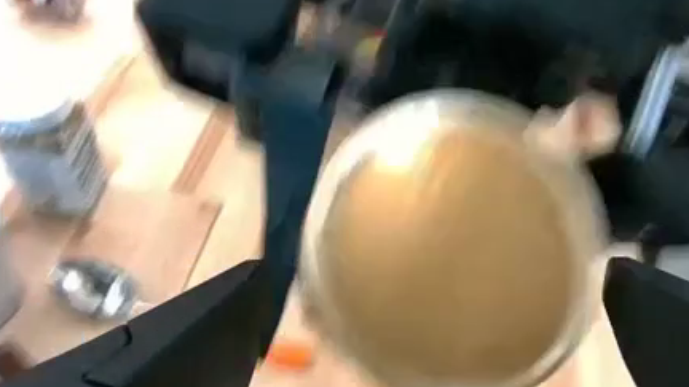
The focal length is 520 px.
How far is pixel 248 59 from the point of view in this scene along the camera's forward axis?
144 millimetres

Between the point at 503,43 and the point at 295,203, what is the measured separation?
0.07 m

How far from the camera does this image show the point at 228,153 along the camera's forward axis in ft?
1.46

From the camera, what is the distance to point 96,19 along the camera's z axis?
0.51 m

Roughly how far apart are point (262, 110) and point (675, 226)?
0.13 metres

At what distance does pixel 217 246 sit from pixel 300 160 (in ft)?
0.86

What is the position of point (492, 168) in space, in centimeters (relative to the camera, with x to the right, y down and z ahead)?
(3.0, -0.5, 10.1)

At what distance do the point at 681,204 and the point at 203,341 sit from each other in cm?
14.4

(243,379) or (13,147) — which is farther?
(13,147)

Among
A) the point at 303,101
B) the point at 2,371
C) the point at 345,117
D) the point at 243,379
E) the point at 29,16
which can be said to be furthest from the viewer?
the point at 29,16

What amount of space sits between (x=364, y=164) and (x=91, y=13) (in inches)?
20.11

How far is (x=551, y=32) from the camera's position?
11.7 cm

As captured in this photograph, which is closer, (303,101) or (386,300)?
(386,300)

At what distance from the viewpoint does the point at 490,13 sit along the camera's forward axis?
120mm

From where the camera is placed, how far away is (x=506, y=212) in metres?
0.10

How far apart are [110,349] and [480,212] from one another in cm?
6.7

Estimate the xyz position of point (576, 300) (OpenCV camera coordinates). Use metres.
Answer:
(0.046, 0.021, 0.098)

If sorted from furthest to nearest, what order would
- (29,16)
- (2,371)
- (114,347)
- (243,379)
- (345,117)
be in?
(29,16), (2,371), (345,117), (243,379), (114,347)

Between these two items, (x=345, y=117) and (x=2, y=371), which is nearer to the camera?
(x=345, y=117)

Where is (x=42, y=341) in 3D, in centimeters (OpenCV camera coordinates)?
(-18.6, 9.2, 33.6)

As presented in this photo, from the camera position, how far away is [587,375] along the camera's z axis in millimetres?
376

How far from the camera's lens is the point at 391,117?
10.5 cm

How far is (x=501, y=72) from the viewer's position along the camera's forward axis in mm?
150
